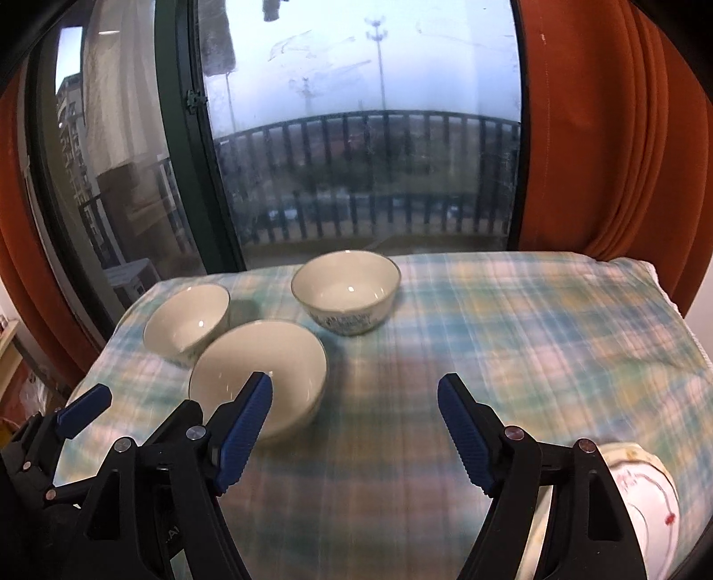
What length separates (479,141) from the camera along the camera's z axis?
464mm

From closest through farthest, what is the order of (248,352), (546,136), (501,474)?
(501,474)
(248,352)
(546,136)

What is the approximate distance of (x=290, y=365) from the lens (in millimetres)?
254

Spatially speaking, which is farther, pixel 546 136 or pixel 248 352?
pixel 546 136

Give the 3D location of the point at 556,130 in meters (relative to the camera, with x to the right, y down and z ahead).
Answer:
(0.343, -0.297, 0.296)

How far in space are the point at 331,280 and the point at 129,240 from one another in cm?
107.6

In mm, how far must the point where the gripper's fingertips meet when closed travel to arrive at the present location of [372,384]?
152

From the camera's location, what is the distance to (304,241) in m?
0.654

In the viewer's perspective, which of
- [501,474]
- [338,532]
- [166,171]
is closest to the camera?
[501,474]

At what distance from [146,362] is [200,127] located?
491 millimetres

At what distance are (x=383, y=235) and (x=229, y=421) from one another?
0.604 meters

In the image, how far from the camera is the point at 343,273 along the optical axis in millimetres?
355

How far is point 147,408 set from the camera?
0.250 metres

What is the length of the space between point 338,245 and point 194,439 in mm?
621

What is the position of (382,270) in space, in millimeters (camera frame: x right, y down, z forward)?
(34, -43, 333)

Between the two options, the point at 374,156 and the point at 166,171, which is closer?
the point at 374,156

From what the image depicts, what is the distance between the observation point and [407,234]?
631 millimetres

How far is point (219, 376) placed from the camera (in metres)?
0.230

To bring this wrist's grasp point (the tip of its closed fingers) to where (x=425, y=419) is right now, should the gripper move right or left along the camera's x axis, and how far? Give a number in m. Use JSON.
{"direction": "right", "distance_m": 0.066}

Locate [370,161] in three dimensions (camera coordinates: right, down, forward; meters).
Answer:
(0.034, -0.302, 0.521)

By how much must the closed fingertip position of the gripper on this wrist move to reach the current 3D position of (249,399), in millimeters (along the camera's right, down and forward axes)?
(-39, -3, -39)

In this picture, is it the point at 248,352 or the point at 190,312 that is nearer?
the point at 248,352

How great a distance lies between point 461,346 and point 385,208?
397 millimetres

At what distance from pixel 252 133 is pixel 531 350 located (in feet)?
2.099

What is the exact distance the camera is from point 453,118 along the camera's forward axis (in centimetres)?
43.9

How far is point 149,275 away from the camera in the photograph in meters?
1.244

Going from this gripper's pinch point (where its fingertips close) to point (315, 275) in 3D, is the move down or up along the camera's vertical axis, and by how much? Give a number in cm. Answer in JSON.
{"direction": "up", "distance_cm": 7.4}
